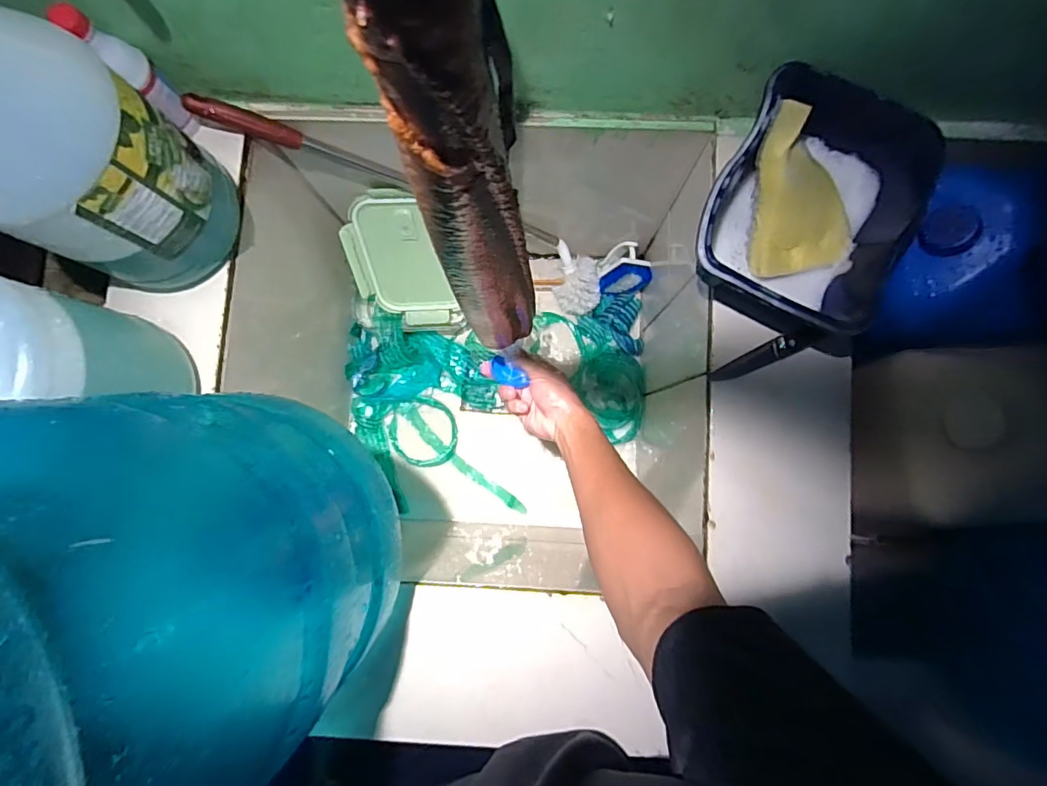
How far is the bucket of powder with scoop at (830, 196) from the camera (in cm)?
46.4
